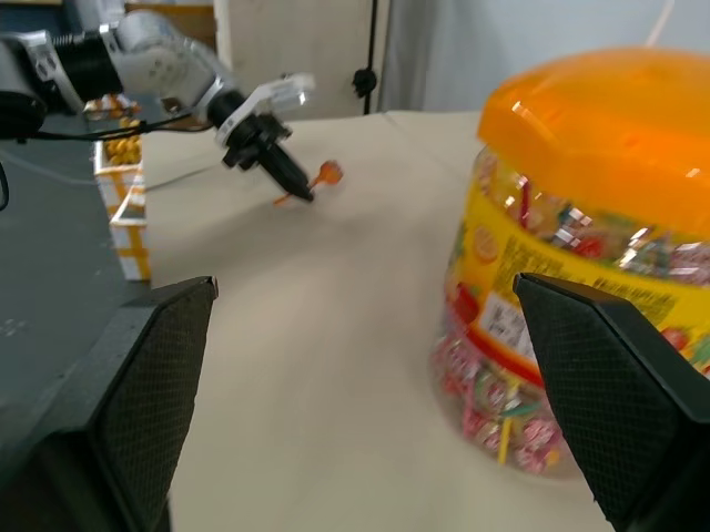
**Question:** Camera-to-spot at <683, 311> range (inches)?
**Answer:** 7.2

**Question:** Camera-to-spot at <324, 225> range (inches)?
**Answer:** 18.7

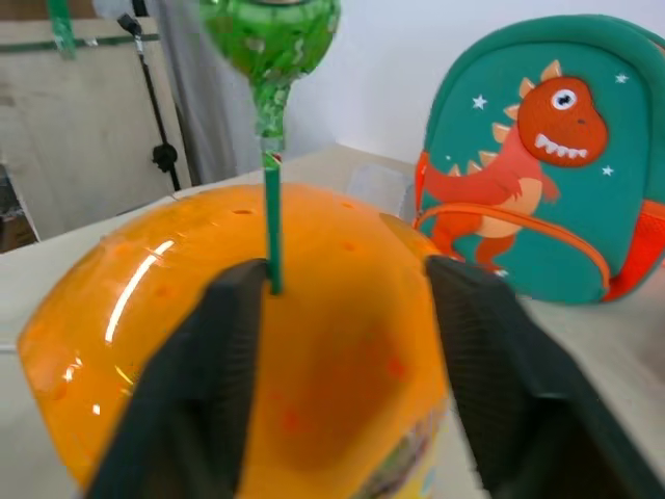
**Question:** Camera-to-spot at <163, 95> range (inches)?
**Answer:** 44.6

**Question:** Camera-to-spot at <430, 193> range (inches)?
**Answer:** 18.8

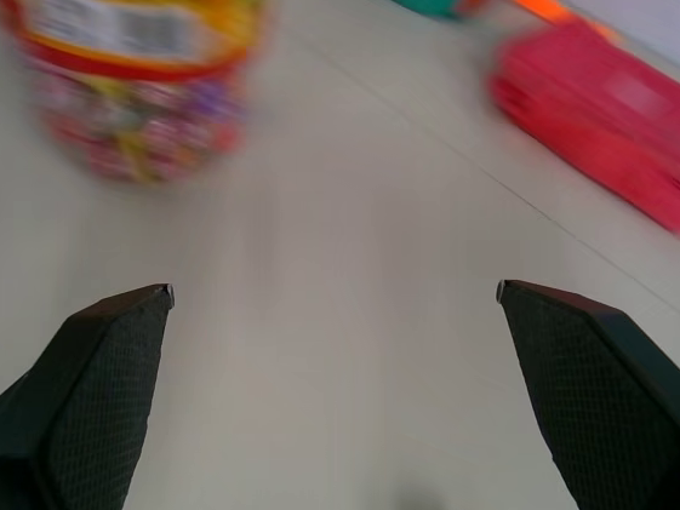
**Question:** Camera-to-spot at <106, 315> range (inches)?
**Answer:** 2.9

**Question:** Camera-to-spot at <109, 439> range (inches)?
**Answer:** 2.7

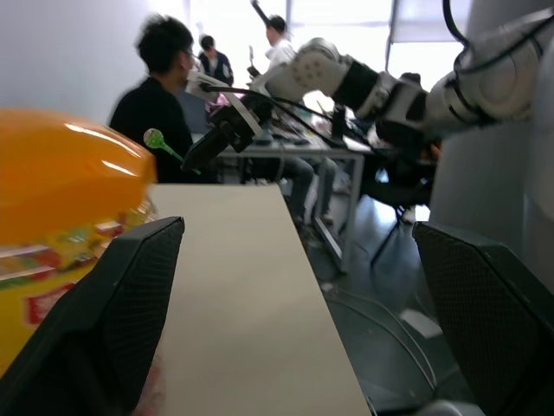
**Question:** Camera-to-spot at <257, 132> range (inches)?
**Answer:** 16.6

**Question:** Camera-to-spot at <344, 60> range (inches)?
**Answer:** 15.6

